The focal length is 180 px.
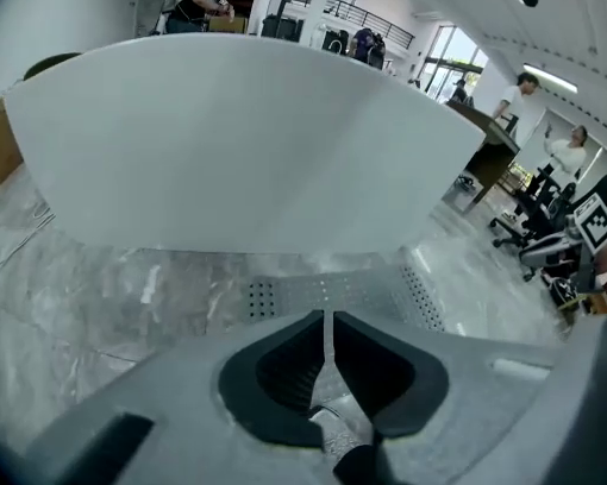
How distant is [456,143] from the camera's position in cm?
33.1

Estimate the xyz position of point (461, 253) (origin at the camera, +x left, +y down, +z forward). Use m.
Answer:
(-0.912, 0.090, 0.815)

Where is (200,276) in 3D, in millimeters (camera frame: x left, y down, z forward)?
(313, 106, 523)

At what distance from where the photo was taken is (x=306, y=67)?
8.35 inches

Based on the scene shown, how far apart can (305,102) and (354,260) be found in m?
0.546

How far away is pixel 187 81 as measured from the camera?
0.676 ft

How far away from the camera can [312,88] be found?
24.2 cm

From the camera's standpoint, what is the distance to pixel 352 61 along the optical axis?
0.202 meters

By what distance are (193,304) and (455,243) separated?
129.5 cm

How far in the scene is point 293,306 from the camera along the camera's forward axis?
520mm

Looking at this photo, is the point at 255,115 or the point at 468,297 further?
the point at 468,297

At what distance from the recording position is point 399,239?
0.667 meters

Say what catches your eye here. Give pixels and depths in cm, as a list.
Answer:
- mat (368, 291): 58.7 cm
- white curved tub wall (248, 138): 30.6 cm

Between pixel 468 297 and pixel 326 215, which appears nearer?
pixel 326 215

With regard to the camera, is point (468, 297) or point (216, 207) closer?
point (216, 207)

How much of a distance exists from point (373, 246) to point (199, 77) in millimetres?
707

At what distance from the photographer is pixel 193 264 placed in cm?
54.0

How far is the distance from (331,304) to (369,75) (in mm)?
583
